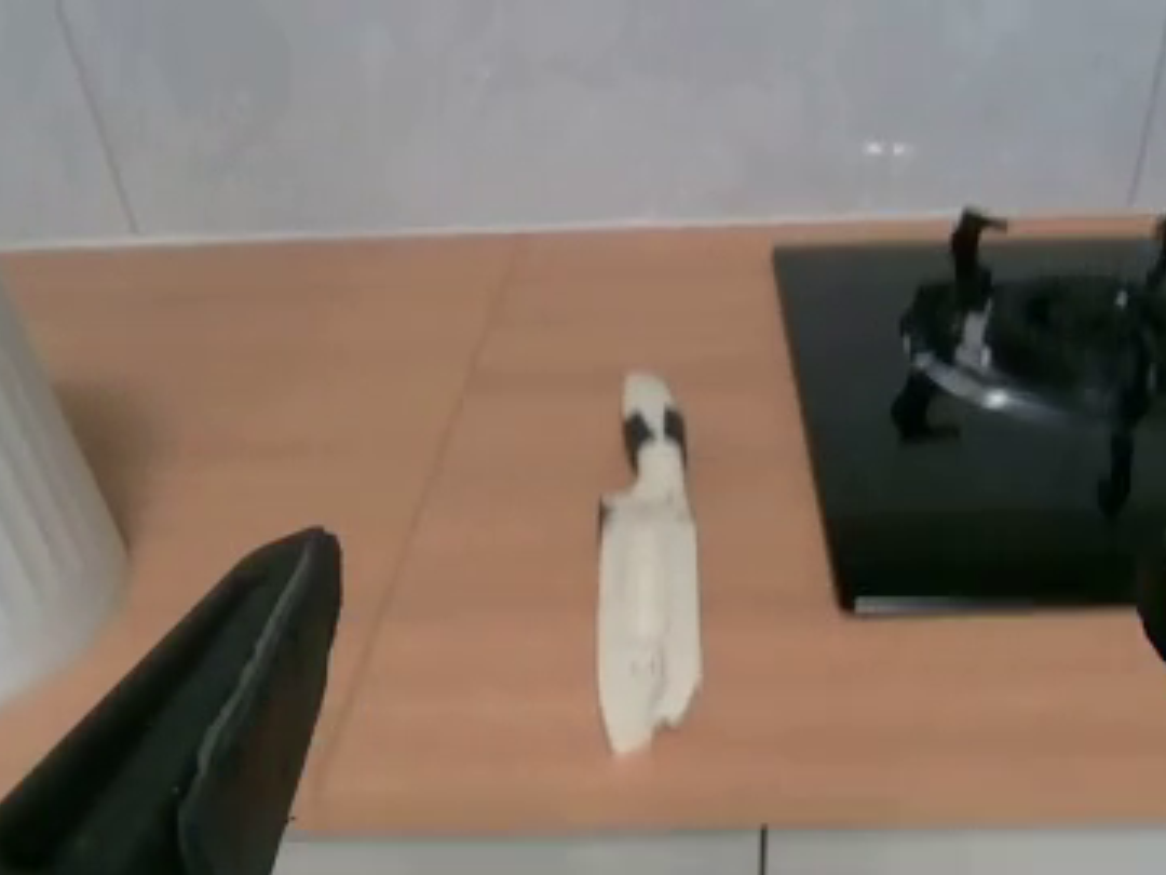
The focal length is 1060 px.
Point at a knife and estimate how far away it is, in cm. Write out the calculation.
Pixel: (646, 516)
Endpoints: (600, 563), (694, 563)
Size in pixels = 694 - 600 = 94 px
Physical size ~ 3.9 cm
Distance from the camera = focal length * physical size / size in pixels = 1060 * 3.9 / 94 = 44.0 cm
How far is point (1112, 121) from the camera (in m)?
0.796
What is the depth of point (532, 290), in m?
0.681
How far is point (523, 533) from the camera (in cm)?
48.3
